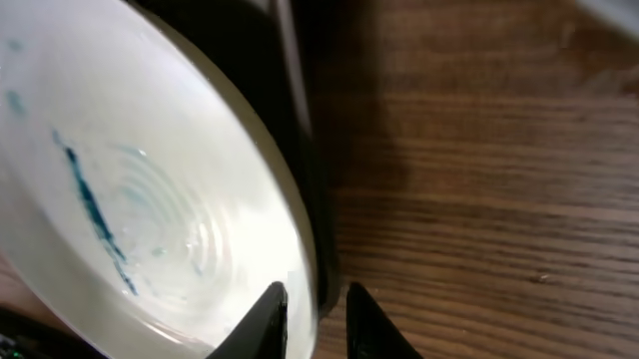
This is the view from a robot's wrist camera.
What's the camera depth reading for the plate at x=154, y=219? 136 millimetres.
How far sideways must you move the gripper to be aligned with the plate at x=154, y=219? Left: 69 millimetres.
